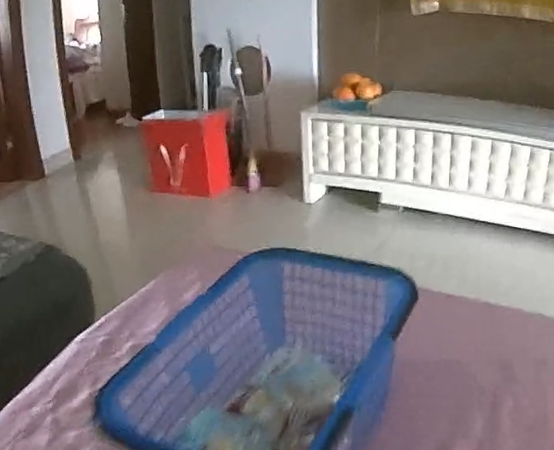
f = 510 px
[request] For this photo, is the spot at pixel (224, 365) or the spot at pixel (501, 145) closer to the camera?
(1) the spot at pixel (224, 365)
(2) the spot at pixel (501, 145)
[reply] (1) the spot at pixel (224, 365)
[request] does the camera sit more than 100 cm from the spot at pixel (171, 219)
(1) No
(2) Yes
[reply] (2) Yes
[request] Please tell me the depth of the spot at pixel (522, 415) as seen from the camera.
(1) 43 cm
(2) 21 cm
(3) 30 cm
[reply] (1) 43 cm
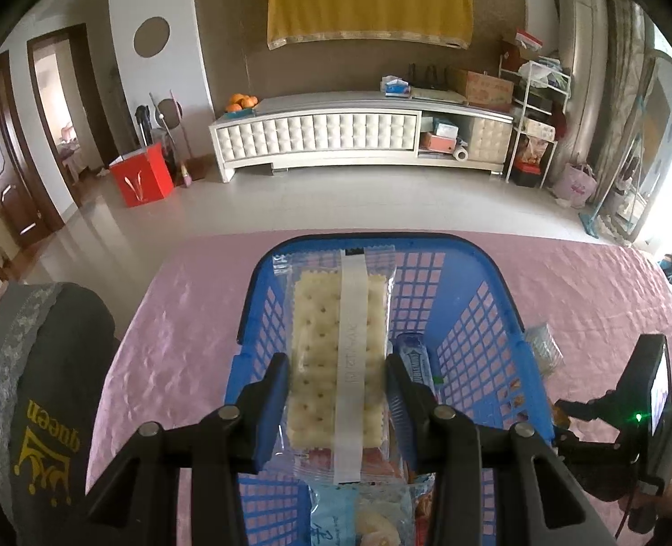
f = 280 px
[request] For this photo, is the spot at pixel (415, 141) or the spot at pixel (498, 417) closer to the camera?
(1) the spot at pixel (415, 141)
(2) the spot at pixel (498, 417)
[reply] (2) the spot at pixel (498, 417)
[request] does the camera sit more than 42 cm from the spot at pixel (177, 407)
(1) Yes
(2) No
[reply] (2) No
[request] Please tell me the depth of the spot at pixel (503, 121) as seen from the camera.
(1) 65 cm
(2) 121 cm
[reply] (2) 121 cm
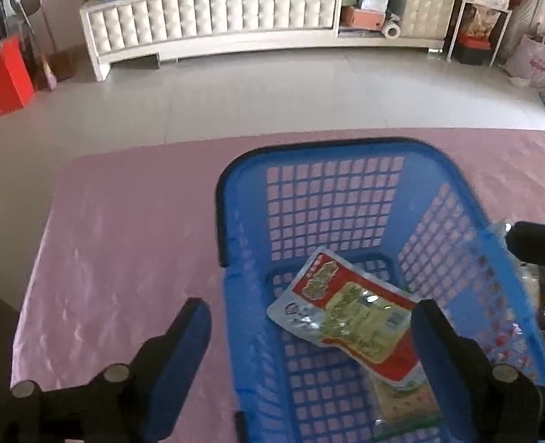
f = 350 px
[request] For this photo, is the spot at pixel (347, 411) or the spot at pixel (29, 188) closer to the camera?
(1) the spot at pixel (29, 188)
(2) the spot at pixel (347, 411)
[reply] (2) the spot at pixel (347, 411)
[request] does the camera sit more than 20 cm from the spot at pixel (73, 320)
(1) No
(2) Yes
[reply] (2) Yes
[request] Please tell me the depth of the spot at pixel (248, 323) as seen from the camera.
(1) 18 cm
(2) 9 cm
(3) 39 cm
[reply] (1) 18 cm
